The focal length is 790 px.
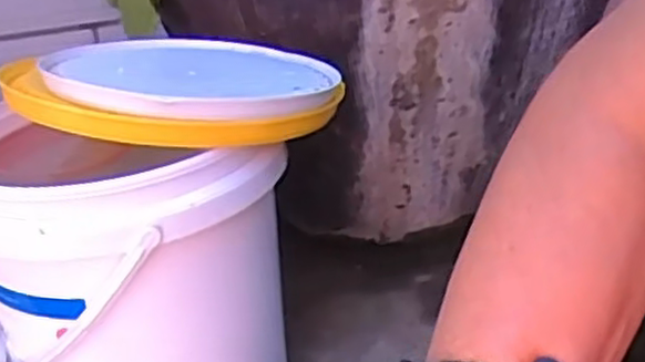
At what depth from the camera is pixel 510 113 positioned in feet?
3.06

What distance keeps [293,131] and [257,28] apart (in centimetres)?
24.3

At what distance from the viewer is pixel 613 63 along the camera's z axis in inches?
11.78

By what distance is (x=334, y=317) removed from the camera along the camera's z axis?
0.95m

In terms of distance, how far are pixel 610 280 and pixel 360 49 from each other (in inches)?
21.70

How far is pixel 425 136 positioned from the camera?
916 mm

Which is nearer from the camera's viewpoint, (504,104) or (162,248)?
(162,248)

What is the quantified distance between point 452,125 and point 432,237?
207mm

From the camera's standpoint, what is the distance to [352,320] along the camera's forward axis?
93.8cm

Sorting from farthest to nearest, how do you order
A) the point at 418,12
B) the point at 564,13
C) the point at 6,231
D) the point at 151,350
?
the point at 564,13 → the point at 418,12 → the point at 151,350 → the point at 6,231

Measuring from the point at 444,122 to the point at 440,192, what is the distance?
119mm

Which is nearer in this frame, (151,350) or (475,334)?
(475,334)

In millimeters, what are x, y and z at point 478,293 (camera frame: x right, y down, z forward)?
(56, 41, 287)

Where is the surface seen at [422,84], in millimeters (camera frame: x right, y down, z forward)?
(109, -105, 854)

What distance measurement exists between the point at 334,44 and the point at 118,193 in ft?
1.03

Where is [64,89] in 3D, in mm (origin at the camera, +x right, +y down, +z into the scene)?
(-198, -70, 595)

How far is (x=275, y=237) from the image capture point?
0.69 meters

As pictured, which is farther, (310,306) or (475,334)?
(310,306)

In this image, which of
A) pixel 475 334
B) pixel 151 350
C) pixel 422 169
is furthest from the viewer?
pixel 422 169

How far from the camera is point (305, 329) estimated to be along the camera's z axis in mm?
940

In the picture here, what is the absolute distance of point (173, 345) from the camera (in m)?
0.67

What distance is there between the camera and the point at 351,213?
3.399 feet
